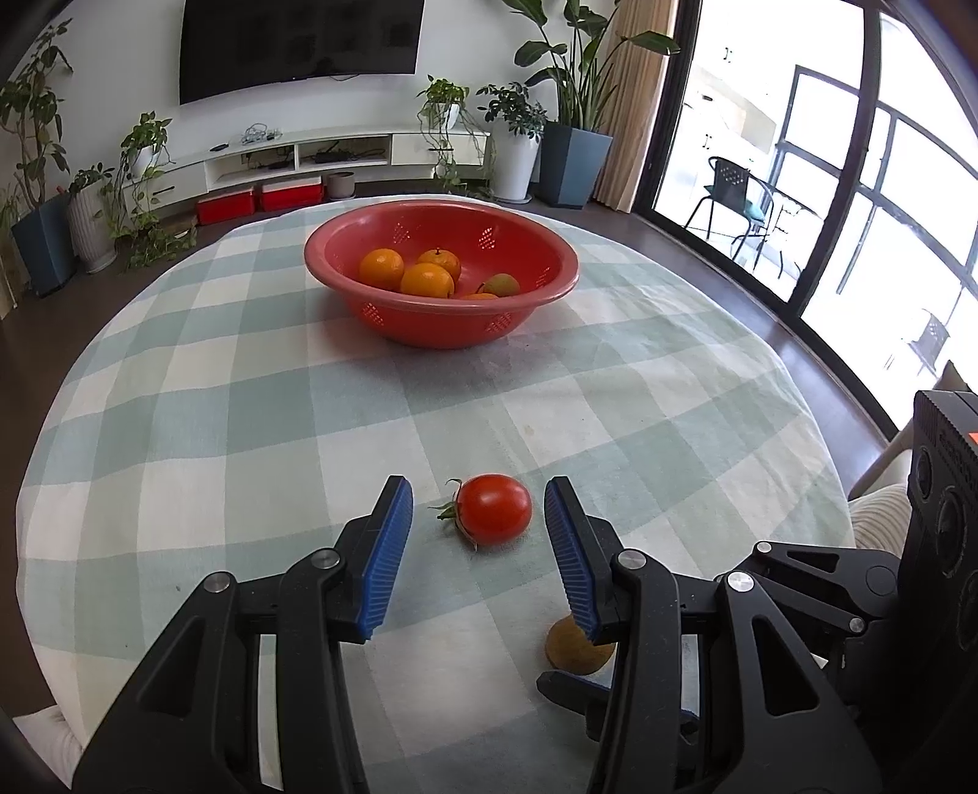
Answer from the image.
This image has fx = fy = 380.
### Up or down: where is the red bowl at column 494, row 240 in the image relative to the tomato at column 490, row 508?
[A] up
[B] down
[A]

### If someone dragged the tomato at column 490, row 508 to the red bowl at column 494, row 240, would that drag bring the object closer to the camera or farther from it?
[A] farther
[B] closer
[A]

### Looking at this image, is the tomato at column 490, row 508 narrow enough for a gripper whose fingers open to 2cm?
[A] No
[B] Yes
[A]

